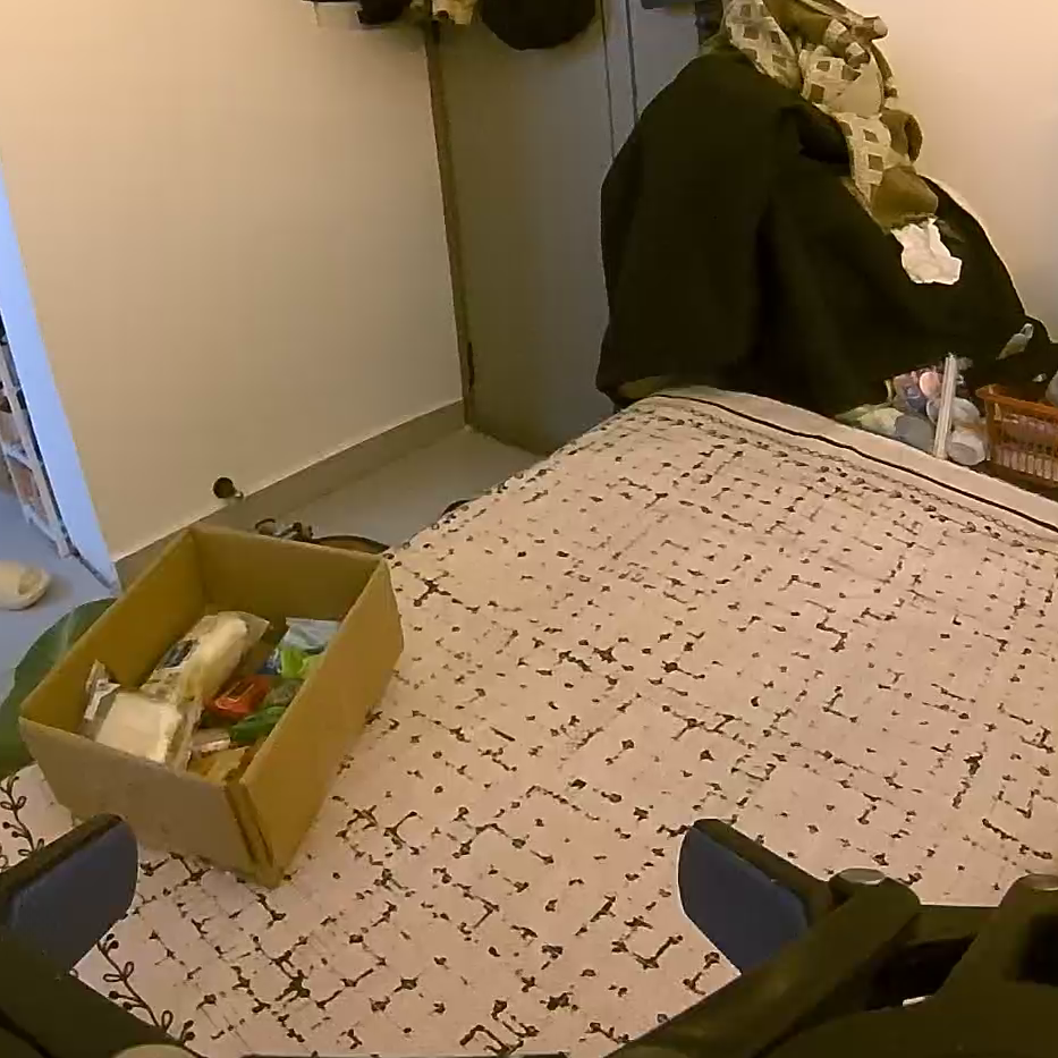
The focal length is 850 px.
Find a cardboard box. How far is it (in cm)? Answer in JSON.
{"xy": [245, 824], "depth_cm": 40.6}
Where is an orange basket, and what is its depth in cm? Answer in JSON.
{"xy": [1046, 446], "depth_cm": 62.8}
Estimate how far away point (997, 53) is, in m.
0.707
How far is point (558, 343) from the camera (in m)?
1.631
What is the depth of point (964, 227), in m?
0.747
